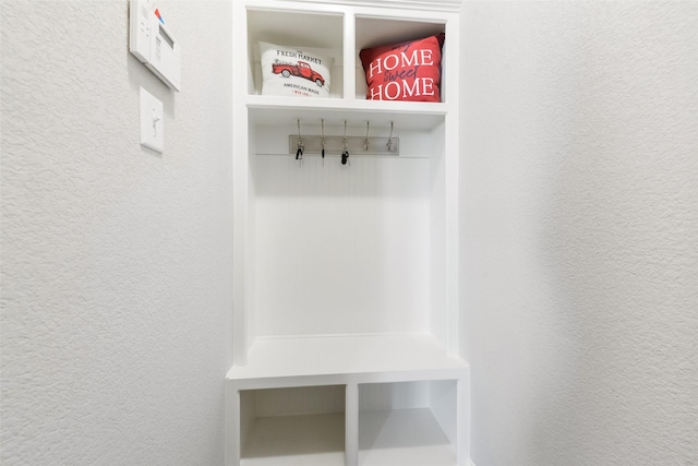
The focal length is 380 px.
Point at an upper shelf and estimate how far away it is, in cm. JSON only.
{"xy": [346, 112], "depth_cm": 169.7}
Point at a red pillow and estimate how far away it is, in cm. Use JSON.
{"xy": [405, 70], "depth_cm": 170.4}
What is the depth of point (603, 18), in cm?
97.4
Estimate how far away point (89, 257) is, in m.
0.778
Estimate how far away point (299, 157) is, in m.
1.896
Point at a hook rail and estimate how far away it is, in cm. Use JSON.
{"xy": [339, 147], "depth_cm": 191.8}
